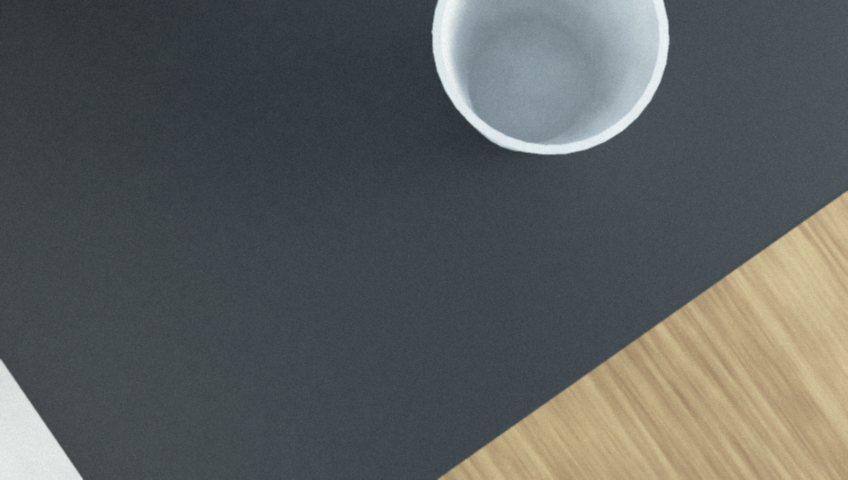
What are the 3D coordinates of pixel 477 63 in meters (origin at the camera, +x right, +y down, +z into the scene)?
(0.022, -0.073, 0.584)

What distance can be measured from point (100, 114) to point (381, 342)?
15.0cm

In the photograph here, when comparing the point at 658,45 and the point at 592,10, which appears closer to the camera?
the point at 658,45

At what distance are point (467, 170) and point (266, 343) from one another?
110 mm

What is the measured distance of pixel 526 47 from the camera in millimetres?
585

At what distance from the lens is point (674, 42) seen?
58.9 cm

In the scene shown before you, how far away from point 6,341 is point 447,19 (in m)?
0.23

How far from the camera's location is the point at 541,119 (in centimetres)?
58.3

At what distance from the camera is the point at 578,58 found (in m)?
0.58

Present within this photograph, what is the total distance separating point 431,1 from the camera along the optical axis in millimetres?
590

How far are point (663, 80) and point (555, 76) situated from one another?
0.149 feet

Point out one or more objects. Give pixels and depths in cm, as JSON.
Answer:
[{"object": "cup", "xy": [550, 67], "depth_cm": 58.4}]

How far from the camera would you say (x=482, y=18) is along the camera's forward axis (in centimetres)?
55.4

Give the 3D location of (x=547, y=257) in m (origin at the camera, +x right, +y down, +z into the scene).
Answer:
(0.051, 0.007, 0.585)

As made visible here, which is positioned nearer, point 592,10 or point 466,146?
point 592,10

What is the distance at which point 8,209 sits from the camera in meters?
0.59

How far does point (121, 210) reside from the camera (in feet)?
1.92

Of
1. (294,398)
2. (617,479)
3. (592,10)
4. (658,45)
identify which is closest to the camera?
(658,45)
